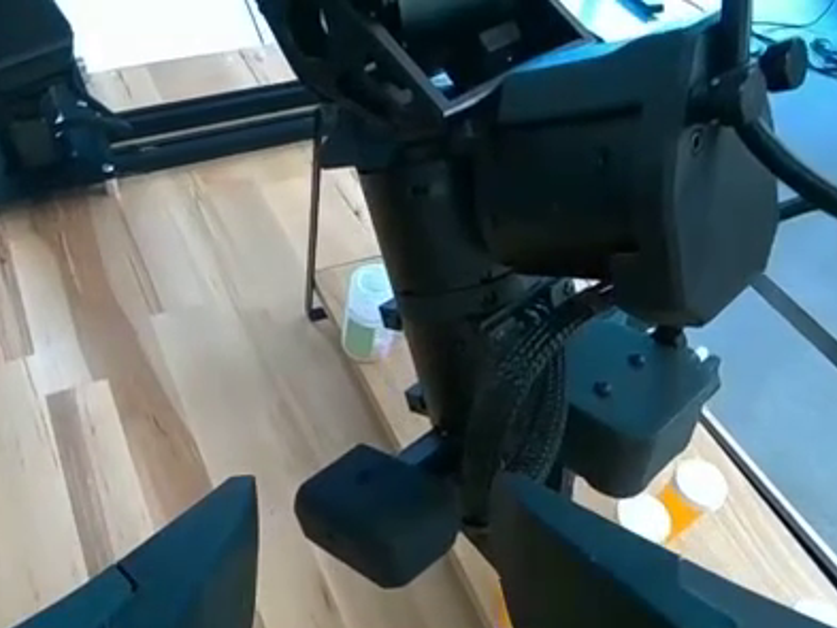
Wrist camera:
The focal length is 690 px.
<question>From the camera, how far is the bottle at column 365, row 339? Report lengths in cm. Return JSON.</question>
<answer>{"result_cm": 44.8}</answer>
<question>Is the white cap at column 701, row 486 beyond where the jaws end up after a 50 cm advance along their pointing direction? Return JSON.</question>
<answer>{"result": false}</answer>
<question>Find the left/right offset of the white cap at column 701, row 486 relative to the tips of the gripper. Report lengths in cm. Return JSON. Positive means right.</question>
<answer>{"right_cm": 18.5}</answer>
